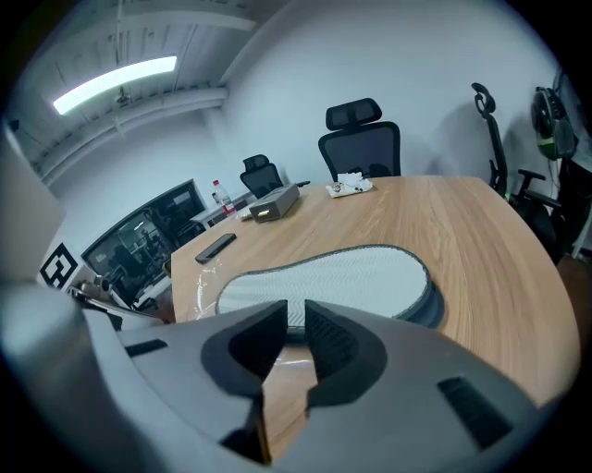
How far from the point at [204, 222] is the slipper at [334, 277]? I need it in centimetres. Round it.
184
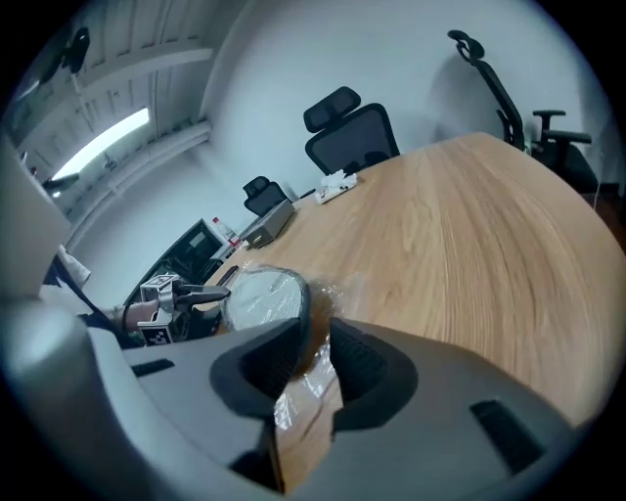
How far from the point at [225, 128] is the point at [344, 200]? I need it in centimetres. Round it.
244
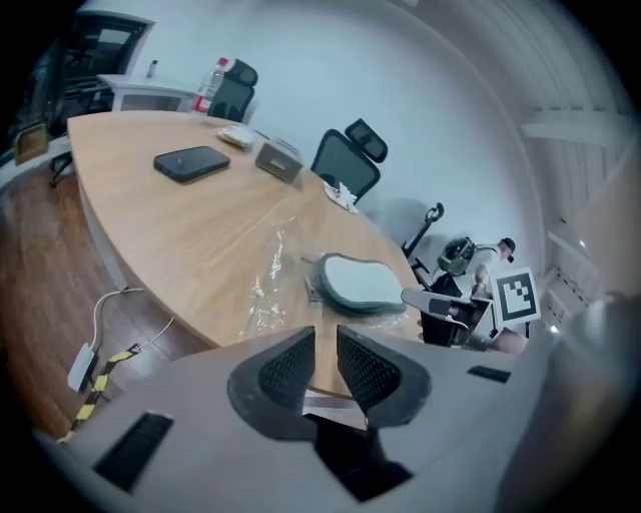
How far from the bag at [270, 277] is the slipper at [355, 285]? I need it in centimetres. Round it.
12
